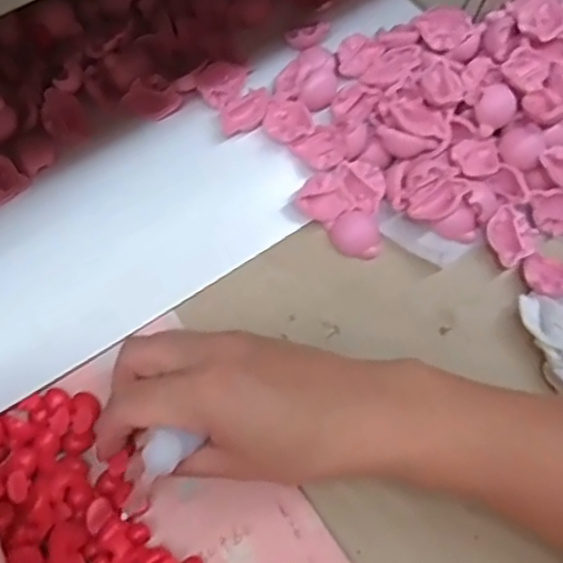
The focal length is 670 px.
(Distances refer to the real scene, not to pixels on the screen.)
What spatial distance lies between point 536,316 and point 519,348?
2.0 centimetres

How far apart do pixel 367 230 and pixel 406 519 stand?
6.31 inches

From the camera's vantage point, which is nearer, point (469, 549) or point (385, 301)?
point (469, 549)

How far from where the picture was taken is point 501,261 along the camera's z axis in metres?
0.42

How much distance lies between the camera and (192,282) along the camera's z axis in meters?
0.43

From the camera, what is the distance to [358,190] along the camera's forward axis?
427mm

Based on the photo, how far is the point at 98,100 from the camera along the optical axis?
1.360 ft

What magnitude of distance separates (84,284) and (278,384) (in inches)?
6.30

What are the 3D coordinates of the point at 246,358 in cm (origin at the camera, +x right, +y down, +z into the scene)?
(-1.8, 3.4, 31.4)

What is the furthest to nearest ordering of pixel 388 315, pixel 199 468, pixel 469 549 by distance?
1. pixel 388 315
2. pixel 469 549
3. pixel 199 468

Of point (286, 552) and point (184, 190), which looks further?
point (184, 190)

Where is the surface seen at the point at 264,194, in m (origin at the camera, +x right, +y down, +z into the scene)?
(-0.012, -0.057, 0.431)

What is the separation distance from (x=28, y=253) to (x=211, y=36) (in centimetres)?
19.2

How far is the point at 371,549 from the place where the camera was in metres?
0.36

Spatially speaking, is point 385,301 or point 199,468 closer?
point 199,468

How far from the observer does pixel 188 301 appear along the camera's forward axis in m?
0.40

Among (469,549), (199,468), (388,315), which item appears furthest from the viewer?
(388,315)

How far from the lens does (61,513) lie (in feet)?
1.09

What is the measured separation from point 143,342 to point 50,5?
23.4 cm

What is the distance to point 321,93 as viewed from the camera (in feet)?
1.40

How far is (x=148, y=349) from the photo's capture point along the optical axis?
32.9 centimetres

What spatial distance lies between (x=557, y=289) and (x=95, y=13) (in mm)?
339

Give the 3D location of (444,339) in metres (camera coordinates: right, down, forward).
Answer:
(0.091, 0.031, 0.408)
